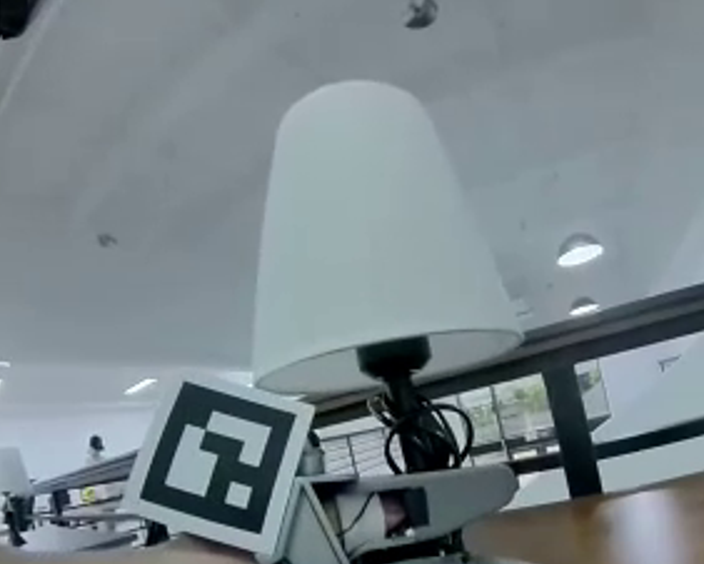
Please tell me the depth of the surface at (156,515) as seen from the camera. [centimetres] Number only.
13.6

Between the surface at (173,492) and the surface at (283,163), which is nearer the lens?
surface at (173,492)

Locate a lamp and estimate the distance from the camera (centimetres).
(375,235), 18.1cm

